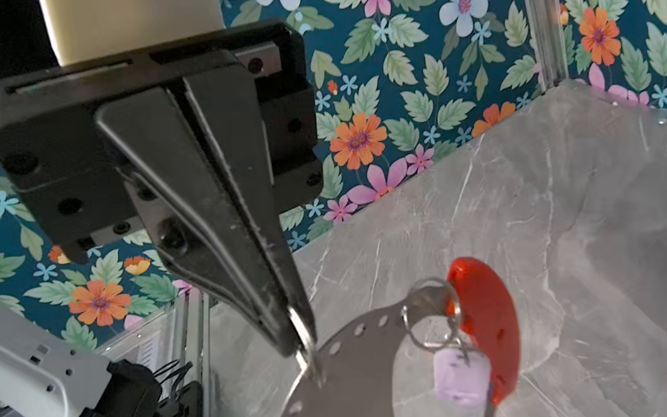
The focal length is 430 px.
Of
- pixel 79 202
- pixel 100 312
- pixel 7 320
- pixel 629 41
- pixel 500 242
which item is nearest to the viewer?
pixel 79 202

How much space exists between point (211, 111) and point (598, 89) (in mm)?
718

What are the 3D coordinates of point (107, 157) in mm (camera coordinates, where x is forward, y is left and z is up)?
(141, 68, 15)

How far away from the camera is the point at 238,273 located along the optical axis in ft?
0.366

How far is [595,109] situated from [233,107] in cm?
66.2

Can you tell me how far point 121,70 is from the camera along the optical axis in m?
0.139

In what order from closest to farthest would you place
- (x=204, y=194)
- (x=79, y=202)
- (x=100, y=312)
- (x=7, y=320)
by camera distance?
(x=204, y=194), (x=79, y=202), (x=7, y=320), (x=100, y=312)

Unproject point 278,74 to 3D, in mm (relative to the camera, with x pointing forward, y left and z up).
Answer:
(170, 20, 49)

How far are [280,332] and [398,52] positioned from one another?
666 millimetres

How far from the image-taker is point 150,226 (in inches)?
5.89

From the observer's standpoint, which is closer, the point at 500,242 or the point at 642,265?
the point at 642,265

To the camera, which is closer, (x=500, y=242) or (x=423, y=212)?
(x=500, y=242)

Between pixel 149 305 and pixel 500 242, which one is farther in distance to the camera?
pixel 149 305

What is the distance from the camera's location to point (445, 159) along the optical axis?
71.0cm

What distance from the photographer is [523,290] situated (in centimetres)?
45.8

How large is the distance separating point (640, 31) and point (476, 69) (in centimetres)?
25.6

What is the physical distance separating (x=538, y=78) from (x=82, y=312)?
0.903 meters

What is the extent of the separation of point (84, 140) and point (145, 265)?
677 mm

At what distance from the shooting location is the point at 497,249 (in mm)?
518

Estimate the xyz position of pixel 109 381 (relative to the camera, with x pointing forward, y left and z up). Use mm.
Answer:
(453, 221, -163)

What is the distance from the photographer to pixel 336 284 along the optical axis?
2.033 ft

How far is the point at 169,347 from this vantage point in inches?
27.52

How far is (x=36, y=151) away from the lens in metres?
0.129
